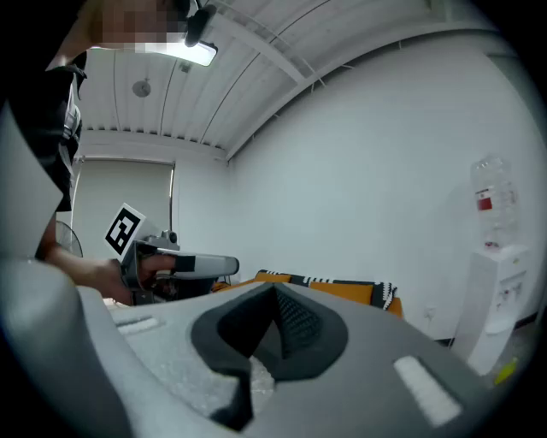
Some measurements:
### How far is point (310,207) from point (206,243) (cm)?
roughly 153 cm

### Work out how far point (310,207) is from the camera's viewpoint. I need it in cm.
roughly 123 cm

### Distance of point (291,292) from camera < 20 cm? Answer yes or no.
yes

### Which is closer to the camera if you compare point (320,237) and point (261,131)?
point (320,237)

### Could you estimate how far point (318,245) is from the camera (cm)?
roughly 114 cm

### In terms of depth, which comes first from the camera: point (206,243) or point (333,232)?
point (333,232)

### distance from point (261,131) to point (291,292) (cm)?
roughly 223 cm

